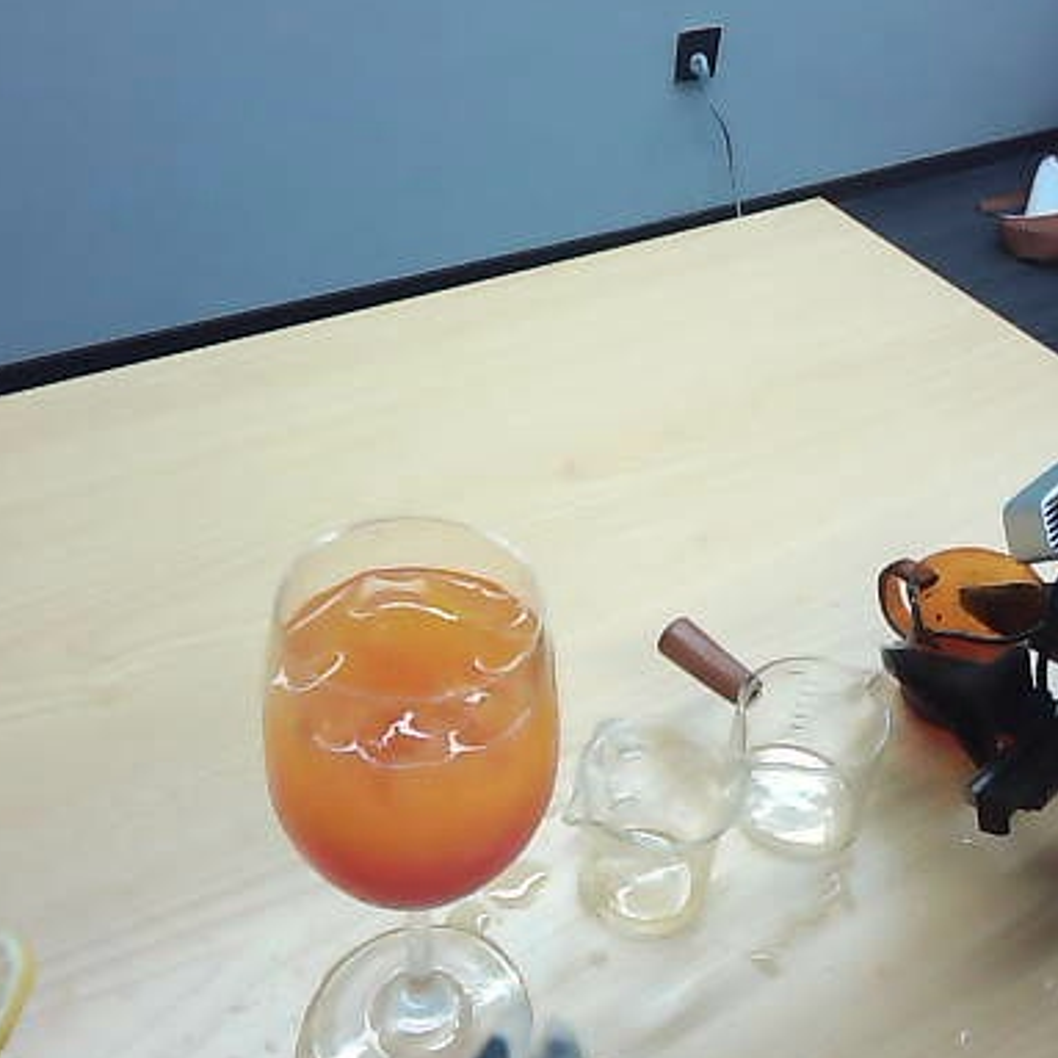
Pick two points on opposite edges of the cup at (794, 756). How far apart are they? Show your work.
Actual span ≈ 5.9 cm
Edges: (744, 756), (877, 756)
Span in the image = 877 - 744 = 133 px
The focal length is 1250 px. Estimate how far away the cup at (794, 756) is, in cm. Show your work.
Depth = focal length · actual span / span in the image = 1250 · 5.9 / 133 = 55.5 cm
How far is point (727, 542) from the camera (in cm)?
64.1
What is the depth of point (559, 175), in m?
2.299
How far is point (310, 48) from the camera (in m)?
1.864
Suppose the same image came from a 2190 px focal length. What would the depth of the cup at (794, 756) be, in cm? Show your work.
Depth = focal length · actual span / span in the image = 2190 · 5.9 / 133 = 97.2 cm
